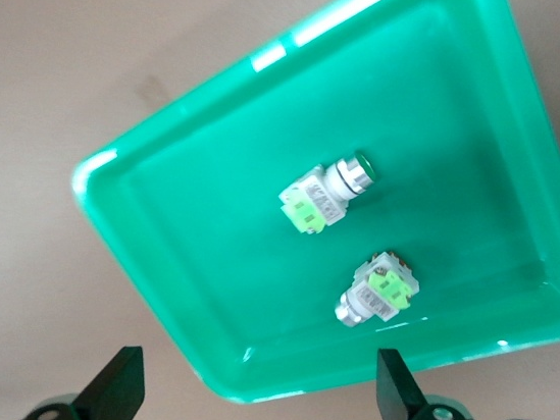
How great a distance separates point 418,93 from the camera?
25.5cm

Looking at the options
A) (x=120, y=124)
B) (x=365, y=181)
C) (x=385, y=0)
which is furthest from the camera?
(x=120, y=124)

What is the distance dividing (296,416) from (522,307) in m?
0.247

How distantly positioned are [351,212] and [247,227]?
8.7cm

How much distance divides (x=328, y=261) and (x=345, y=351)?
0.274 ft

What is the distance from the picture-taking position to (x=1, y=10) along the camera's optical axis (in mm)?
309

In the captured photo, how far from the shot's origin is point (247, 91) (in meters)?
0.270

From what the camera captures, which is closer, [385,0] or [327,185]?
[385,0]

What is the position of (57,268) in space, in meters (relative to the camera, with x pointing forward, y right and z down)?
(0.410, -0.229, 0.061)

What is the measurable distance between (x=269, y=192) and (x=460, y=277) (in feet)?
0.525

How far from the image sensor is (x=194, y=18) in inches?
10.77

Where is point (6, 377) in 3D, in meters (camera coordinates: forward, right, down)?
(0.516, -0.354, 0.218)

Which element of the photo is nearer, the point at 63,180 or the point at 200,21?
the point at 200,21

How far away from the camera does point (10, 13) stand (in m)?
0.308

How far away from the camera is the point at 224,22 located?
10.61 inches

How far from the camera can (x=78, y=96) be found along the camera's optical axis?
322mm

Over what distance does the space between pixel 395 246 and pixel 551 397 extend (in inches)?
7.30

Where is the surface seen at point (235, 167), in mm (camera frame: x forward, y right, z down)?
(310, -35, -33)

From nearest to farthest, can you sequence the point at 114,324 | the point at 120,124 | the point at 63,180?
1. the point at 120,124
2. the point at 63,180
3. the point at 114,324

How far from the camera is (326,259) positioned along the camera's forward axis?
1.056 ft

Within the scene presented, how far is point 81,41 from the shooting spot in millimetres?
302

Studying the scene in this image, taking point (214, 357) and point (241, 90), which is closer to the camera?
point (241, 90)

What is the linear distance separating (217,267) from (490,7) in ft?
0.899
